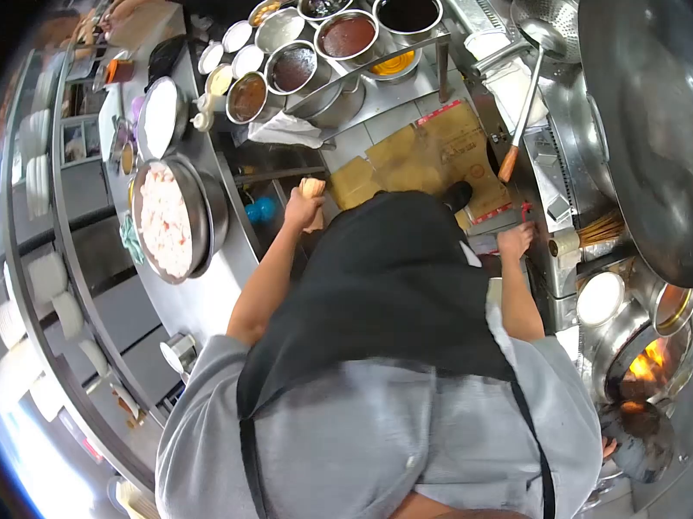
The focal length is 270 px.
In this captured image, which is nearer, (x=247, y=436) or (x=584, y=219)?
(x=247, y=436)

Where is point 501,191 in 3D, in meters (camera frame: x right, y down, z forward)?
(0.800, -0.362, 1.190)

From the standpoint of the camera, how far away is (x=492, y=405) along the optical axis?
6.56 inches

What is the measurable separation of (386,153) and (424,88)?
17.08 inches

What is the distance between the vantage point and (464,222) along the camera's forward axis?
4.330ft

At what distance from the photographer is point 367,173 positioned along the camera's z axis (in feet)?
4.635

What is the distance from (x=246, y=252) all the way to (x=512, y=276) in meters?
0.747

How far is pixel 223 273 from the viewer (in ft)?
3.498

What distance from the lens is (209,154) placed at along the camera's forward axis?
75.6cm

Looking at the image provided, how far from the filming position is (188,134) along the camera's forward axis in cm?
73.3

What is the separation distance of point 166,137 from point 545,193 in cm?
110.3

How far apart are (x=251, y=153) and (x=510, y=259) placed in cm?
107.1

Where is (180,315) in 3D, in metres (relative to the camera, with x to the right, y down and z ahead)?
(-0.855, 0.277, 1.152)

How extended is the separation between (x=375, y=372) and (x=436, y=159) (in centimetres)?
132.7

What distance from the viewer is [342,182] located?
57.76 inches

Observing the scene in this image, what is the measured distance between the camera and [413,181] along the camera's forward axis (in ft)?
4.394

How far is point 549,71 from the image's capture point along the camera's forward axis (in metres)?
0.417

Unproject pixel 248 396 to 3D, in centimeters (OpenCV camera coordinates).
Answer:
(-7.5, 10.1, 17.1)

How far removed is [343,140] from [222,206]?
2.997 feet
